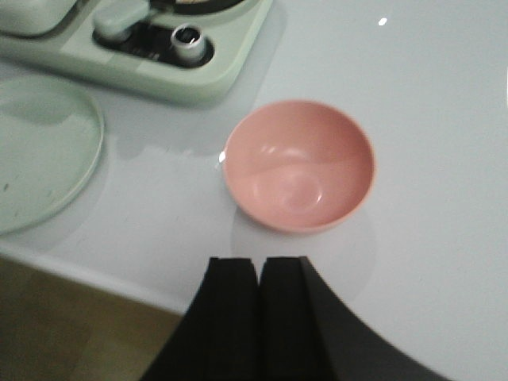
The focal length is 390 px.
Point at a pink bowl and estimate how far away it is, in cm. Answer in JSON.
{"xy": [298, 166], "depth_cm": 39.5}
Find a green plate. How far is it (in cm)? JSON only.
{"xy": [51, 122], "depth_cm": 43.3}
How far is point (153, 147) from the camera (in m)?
0.422
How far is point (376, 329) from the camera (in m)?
0.328
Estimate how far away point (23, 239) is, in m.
0.369
